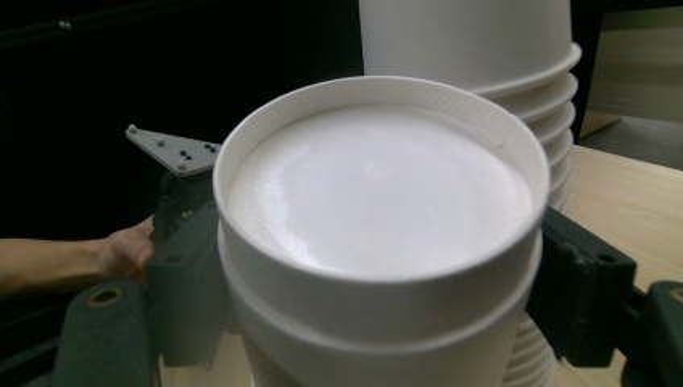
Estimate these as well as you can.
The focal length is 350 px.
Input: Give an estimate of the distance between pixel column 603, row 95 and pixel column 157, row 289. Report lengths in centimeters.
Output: 187.5
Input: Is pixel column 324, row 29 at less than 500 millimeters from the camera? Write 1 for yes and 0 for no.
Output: 0
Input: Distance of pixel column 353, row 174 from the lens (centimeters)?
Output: 7.8
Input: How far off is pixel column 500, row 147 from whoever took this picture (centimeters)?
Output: 8.1
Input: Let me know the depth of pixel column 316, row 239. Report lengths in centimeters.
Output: 6.5
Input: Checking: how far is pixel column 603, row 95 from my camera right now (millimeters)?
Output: 1479
